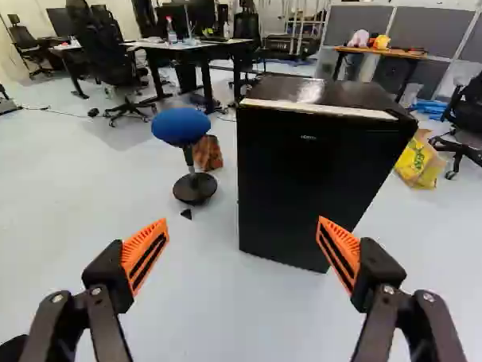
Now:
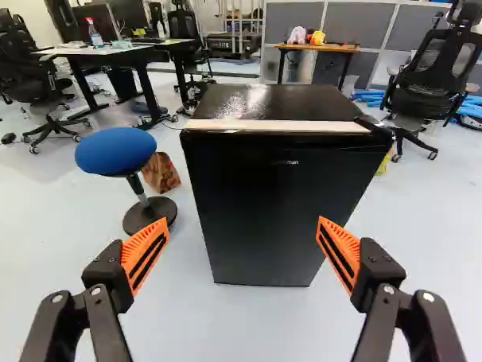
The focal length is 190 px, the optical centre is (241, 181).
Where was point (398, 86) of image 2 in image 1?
[463, 98]
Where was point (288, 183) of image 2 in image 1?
[318, 159]
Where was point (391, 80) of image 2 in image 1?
[457, 91]
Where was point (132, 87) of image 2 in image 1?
[193, 80]
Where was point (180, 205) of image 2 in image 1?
[220, 183]
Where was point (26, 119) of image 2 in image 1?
[107, 99]
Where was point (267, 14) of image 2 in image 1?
[330, 17]
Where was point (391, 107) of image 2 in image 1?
[454, 120]
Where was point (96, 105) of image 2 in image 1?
[163, 94]
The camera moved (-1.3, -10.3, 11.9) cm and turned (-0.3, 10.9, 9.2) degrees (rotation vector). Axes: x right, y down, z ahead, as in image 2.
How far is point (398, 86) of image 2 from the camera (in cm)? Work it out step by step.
In image 1: (463, 98)
Lens distortion: too large to triangulate
Estimated depth ~ 163.7 cm
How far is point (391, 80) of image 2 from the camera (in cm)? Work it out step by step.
In image 1: (457, 91)
Lens distortion: too large to triangulate
Estimated depth ~ 165.8 cm
